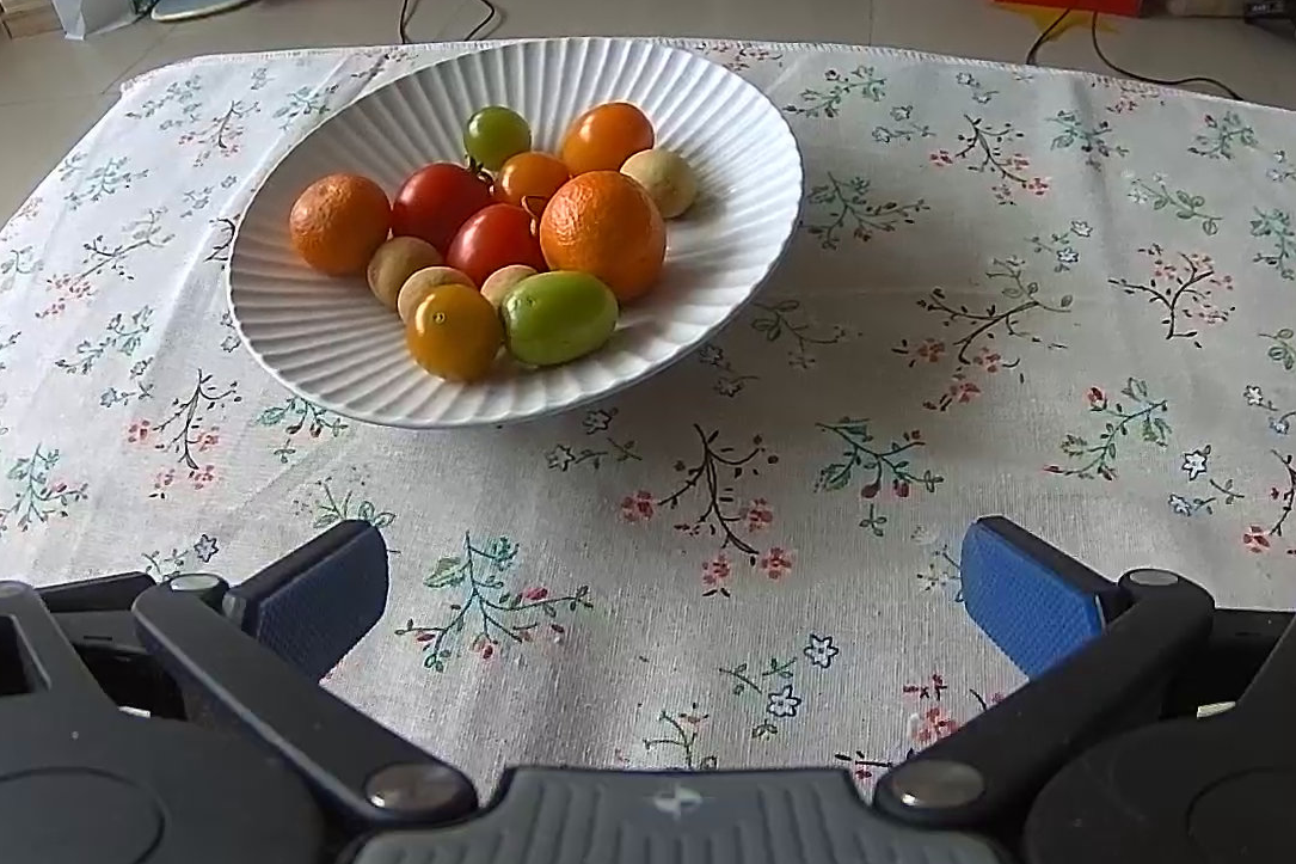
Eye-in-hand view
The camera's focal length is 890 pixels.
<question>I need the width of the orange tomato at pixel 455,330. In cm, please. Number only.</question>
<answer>2.7</answer>
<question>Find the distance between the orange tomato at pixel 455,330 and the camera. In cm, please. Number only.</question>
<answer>24.9</answer>
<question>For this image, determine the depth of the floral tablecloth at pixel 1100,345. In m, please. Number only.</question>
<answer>0.293</answer>
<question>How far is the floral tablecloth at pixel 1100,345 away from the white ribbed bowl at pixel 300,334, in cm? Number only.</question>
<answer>27.6</answer>
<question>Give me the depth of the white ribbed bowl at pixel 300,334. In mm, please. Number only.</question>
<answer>276</answer>
